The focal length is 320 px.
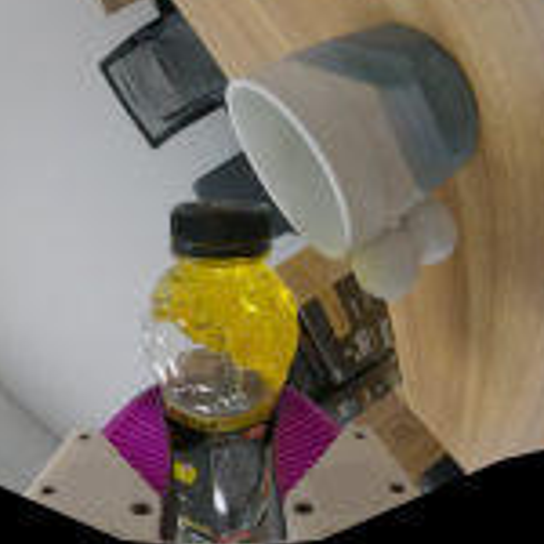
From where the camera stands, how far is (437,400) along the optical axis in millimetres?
347

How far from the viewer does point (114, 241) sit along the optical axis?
54.49 inches

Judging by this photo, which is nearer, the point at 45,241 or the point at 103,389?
the point at 45,241

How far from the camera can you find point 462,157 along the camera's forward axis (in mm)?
113

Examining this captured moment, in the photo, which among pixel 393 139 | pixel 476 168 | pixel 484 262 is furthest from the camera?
pixel 484 262

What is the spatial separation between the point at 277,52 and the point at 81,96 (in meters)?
1.379

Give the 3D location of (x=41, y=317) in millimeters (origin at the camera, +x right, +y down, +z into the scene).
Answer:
(-1235, 261, 1378)

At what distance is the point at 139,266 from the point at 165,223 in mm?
255

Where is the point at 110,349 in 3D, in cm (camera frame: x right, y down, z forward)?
(-88.3, 44.5, 156.5)

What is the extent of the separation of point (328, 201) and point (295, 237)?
1.532 m

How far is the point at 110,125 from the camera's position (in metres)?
1.195

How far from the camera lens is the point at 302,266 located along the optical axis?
14.84 inches

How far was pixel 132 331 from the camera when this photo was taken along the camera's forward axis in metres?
1.567

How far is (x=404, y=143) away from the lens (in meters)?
0.096

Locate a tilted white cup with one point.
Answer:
[324, 157]

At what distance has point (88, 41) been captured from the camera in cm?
99.6

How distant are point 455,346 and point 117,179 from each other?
144.8 cm
